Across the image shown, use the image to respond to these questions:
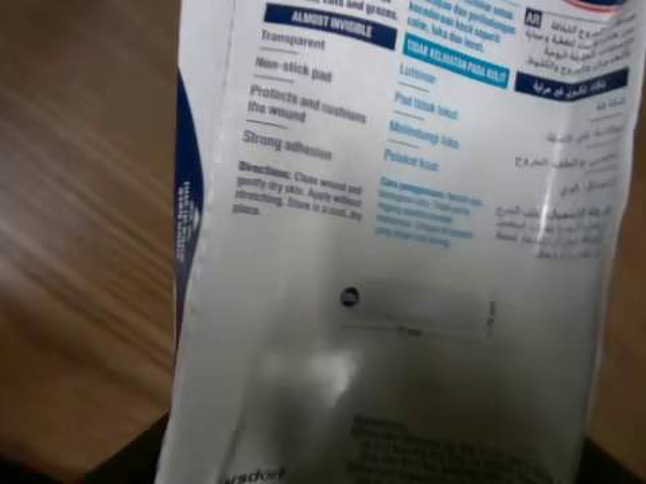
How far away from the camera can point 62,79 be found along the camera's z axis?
0.27 m

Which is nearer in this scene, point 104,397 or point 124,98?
point 124,98

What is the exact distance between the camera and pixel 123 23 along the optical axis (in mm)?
266

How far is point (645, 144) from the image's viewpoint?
34.0 cm

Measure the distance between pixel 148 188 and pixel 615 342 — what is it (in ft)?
1.37

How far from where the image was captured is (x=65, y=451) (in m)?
0.31

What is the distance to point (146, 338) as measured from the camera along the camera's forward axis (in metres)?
0.31

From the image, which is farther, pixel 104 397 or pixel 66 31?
pixel 104 397

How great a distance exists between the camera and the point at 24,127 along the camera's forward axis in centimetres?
27.1

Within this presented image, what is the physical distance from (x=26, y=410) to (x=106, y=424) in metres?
0.05

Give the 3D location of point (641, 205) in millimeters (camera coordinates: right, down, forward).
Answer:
(278, -32, 354)

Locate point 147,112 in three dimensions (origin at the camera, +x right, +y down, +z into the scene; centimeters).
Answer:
(-10.7, -8.0, 27.9)

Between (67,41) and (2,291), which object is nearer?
(67,41)

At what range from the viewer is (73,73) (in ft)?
0.88

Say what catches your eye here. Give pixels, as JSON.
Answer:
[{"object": "plaster packet", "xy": [390, 244]}]

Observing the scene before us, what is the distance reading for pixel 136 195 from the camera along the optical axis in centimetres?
28.9

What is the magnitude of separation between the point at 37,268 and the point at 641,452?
559 mm

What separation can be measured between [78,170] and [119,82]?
0.06m
